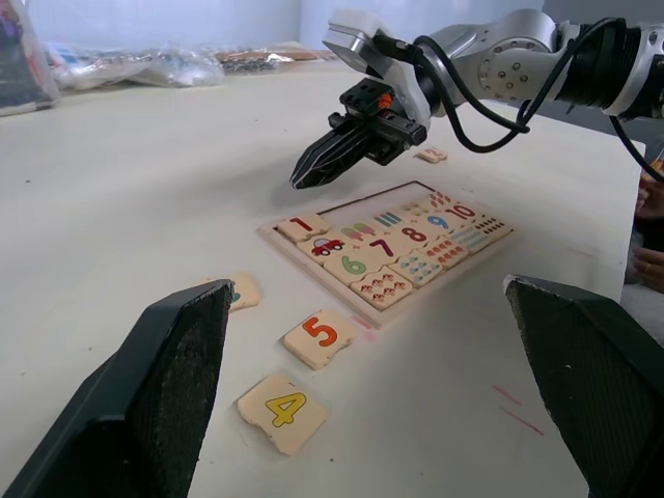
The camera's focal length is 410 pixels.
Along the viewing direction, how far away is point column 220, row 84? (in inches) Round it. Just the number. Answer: 25
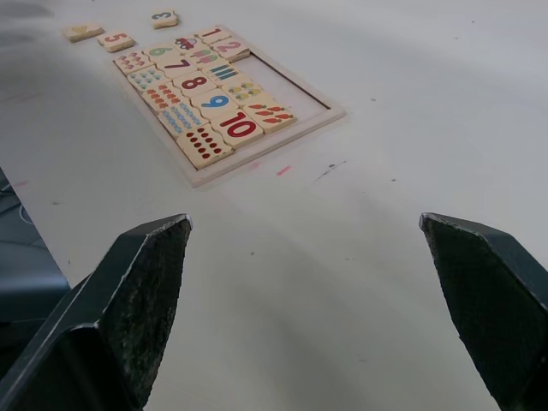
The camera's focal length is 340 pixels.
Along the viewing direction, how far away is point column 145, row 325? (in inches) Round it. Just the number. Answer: 3
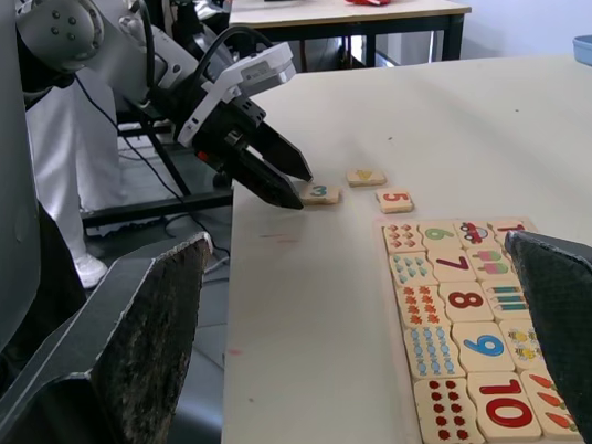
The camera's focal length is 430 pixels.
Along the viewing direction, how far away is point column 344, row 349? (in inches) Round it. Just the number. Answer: 10
